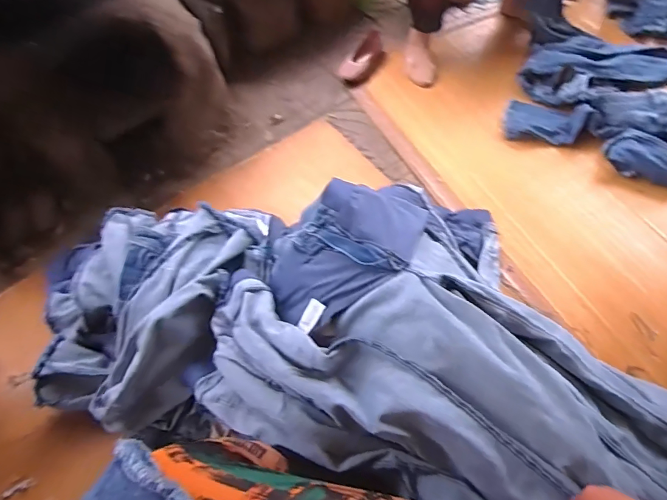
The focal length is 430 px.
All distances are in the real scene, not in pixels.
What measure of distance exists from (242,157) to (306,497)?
1.045 meters

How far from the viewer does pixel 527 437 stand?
23.64 inches

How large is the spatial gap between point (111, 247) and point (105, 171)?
396 mm

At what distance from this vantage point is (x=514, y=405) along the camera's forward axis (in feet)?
2.006

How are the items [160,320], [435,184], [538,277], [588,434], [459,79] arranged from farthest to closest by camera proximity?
1. [459,79]
2. [435,184]
3. [538,277]
4. [160,320]
5. [588,434]

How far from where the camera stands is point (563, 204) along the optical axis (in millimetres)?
1142

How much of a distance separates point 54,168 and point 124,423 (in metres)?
0.674

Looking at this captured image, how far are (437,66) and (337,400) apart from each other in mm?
1209

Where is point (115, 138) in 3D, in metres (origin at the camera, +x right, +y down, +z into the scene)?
(-0.550, -0.279, 1.149)

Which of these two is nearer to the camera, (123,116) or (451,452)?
(451,452)

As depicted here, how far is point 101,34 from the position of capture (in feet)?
3.230

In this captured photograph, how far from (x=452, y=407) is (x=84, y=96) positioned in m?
1.030

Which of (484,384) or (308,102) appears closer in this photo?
(484,384)

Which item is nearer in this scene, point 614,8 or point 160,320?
point 160,320

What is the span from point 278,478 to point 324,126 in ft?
3.646

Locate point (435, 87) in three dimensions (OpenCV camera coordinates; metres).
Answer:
(0.334, -0.523, 1.423)

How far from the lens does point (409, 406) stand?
1.968 ft

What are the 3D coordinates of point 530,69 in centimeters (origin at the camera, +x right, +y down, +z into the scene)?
(62.5, -56.6, 136.9)

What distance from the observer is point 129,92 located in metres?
1.090

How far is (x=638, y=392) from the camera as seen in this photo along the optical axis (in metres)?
0.799

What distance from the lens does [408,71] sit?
1.442 m

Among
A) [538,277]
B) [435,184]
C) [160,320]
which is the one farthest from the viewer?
[435,184]

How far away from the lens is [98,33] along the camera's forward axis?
98.1cm
